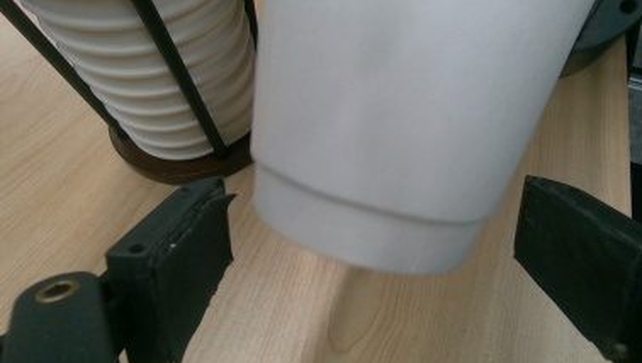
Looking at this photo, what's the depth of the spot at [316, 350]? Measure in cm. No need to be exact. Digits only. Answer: 17
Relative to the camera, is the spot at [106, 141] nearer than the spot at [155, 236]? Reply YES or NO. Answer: NO.
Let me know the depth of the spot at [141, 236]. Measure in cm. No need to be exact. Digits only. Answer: 7
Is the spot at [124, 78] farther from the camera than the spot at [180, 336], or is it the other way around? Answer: spot at [124, 78]
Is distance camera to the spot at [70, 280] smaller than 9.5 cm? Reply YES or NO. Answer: YES.
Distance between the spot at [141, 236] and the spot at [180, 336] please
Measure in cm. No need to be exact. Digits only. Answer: 2
